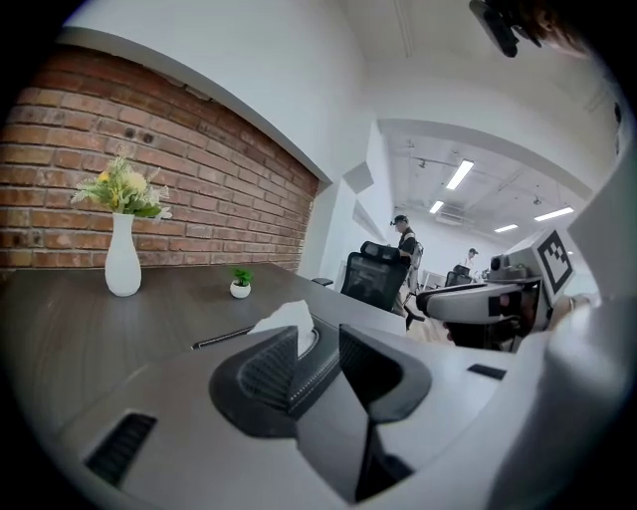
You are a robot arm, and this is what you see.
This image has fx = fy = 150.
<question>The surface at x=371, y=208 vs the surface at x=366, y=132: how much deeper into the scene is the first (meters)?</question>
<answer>1.279 m</answer>
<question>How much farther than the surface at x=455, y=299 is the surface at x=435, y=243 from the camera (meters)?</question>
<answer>3.939 m</answer>
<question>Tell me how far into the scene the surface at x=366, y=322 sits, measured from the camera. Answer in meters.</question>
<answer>0.475 m</answer>
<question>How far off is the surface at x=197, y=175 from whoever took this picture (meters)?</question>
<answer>0.441 m</answer>
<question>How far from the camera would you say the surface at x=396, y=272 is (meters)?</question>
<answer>1.129 m</answer>
